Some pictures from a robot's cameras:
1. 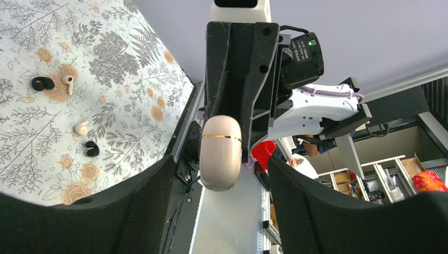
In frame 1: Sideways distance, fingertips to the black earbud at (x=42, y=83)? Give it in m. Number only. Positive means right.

-0.268

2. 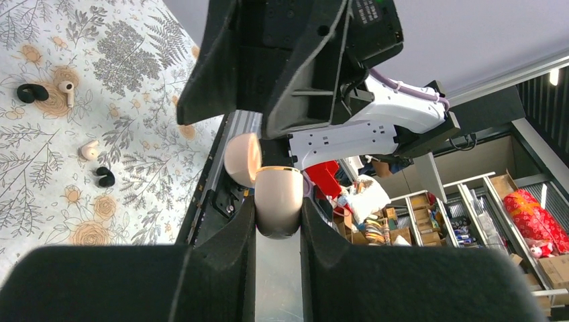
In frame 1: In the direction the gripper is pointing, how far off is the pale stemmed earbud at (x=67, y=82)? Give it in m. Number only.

0.208

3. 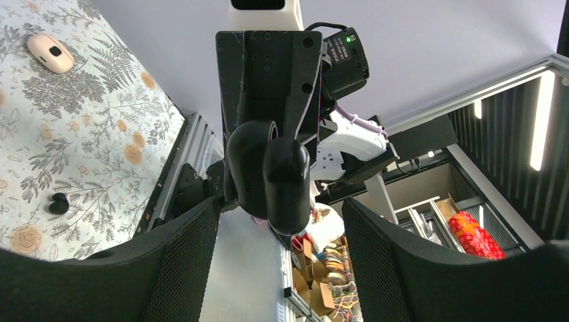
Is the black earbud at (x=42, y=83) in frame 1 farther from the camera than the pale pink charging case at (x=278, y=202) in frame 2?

Yes

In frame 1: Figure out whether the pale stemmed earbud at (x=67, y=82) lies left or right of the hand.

left

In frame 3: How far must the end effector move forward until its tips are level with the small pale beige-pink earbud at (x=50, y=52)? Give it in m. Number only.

0.293

